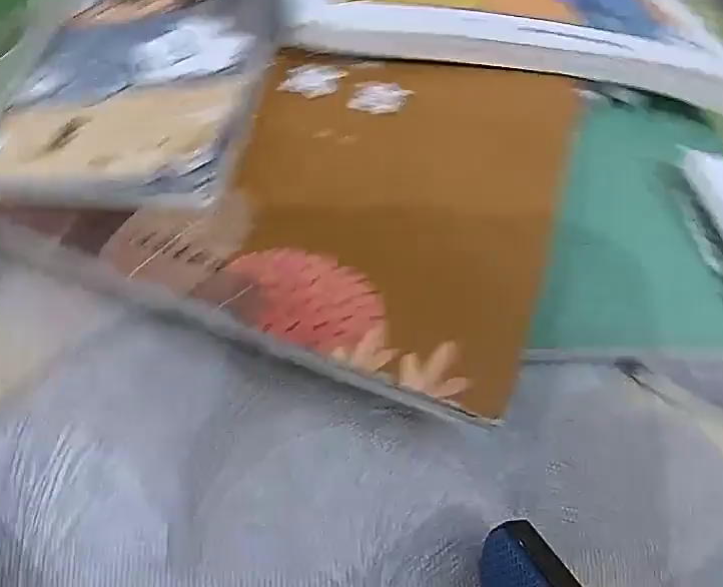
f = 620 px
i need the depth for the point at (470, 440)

It's roughly 11.5 cm from the lens.

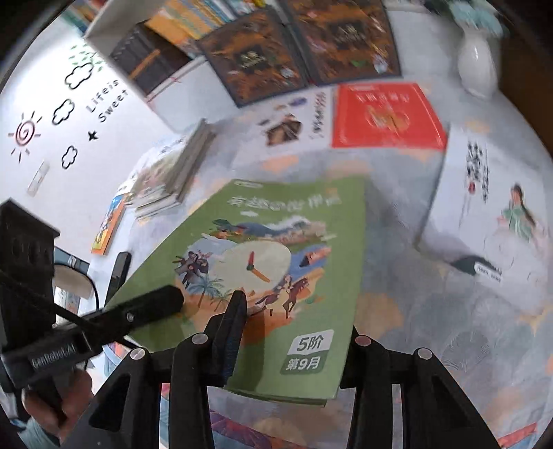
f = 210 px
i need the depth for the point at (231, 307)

It's roughly 10.1 cm from the lens.

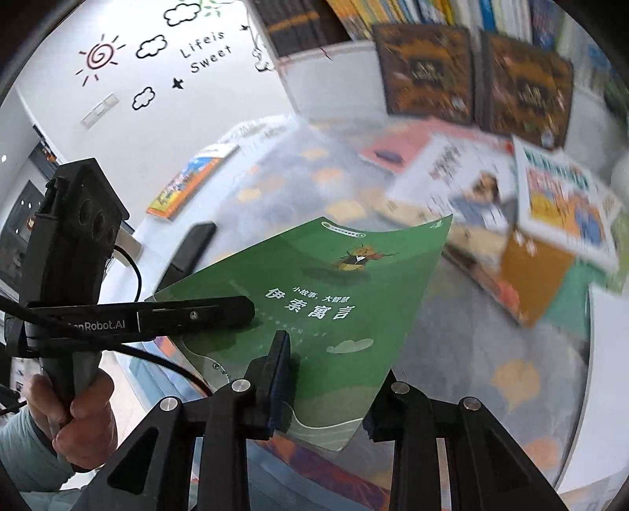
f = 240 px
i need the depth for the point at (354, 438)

It's roughly 17.6 cm from the lens.

